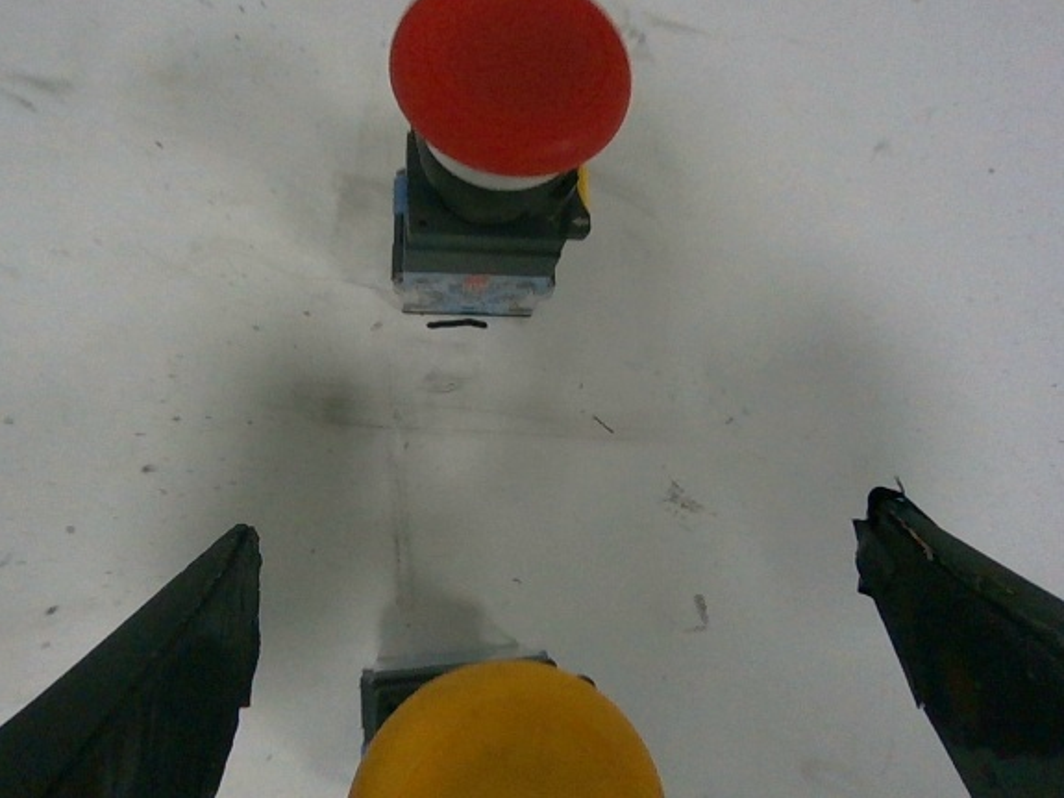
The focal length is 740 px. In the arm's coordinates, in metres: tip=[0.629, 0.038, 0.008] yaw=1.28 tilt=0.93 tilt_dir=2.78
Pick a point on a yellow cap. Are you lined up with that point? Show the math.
Yellow cap: at (511, 728)
Going straight down, the gripper lands at: (477, 585)
Offset right in the image ≈ -0.004 m
Offset up in the image ≈ -0.025 m
Image right, in the arm's axes = (cos(yaw), sin(yaw)) = (cos(1.28), sin(1.28)) = (0.287, 0.958)
Image up, in the arm's axes = (-sin(yaw), cos(yaw)) = (-0.958, 0.287)
Move = offset right × image right + offset up × image up = -0.004 × (0.287, 0.958) + (-0.025) × (-0.958, 0.287) = (0.023, -0.011) m
New position = tip + move = (0.629, 0.038) + (0.023, -0.011) = (0.652, 0.027) m
Distance to move = √(0.023² + (-0.011)²) = 0.025 m
Lined up (within 0.02 m)? 0.025 ≥ 0.02, so no
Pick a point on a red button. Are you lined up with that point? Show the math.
Red button: at (511, 74)
Going straight down, the gripper lands at: (477, 585)
Offset right in the image ≈ -0.004 m
Offset up in the image ≈ 0.067 m
Image right, in the arm's axes = (cos(yaw), sin(yaw)) = (cos(1.28), sin(1.28)) = (0.287, 0.958)
Image up, in the arm's axes = (-sin(yaw), cos(yaw)) = (-0.958, 0.287)
Move = offset right × image right + offset up × image up = -0.004 × (0.287, 0.958) + 0.067 × (-0.958, 0.287) = (-0.065, 0.015) m
New position = tip + move = (0.629, 0.038) + (-0.065, 0.015) = (0.564, 0.053) m
Distance to move = √((-0.065)² + 0.015²) = 0.067 m
Lined up (within 0.02 m)? 0.067 ≥ 0.02, so no
